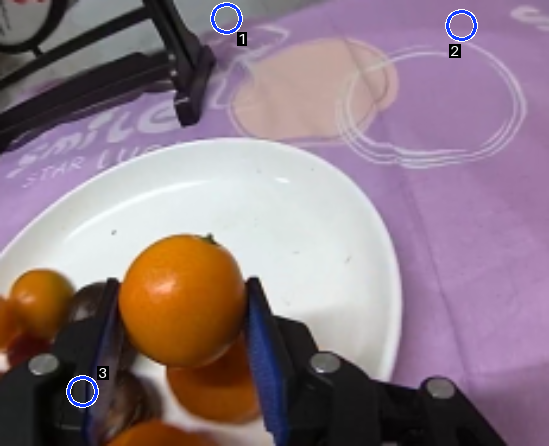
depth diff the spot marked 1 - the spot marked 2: 61.2 centimetres.
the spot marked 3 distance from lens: 6.7 centimetres.
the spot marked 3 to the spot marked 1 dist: 102.7 centimetres.
